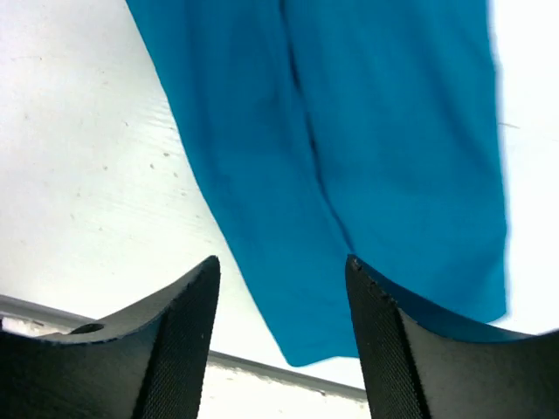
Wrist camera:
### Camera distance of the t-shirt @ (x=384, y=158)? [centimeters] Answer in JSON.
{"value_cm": 22.0}

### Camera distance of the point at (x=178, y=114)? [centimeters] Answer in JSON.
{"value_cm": 21.7}

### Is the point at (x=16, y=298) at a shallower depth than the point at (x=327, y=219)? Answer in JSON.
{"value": false}

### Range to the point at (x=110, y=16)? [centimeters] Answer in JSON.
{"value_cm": 19.7}

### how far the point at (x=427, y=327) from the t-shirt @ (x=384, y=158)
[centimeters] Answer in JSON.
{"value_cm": 16.0}

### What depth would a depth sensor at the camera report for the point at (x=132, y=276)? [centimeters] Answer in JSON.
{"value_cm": 29.1}

